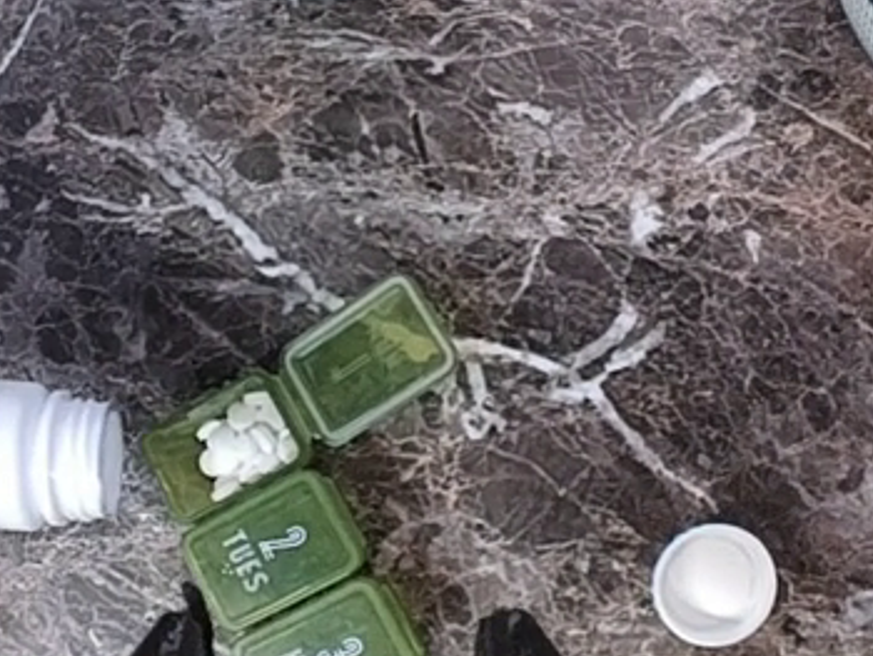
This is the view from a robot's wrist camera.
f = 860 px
Pushed sideways the short way to the frame's border, which border does the small white bottle at pixel x=38, y=452 hit, right or left?
=> left
Scanning the gripper left-to-right across the camera view, does it line up with the small white bottle at pixel x=38, y=452 after or before crossing where it is now?
=> before
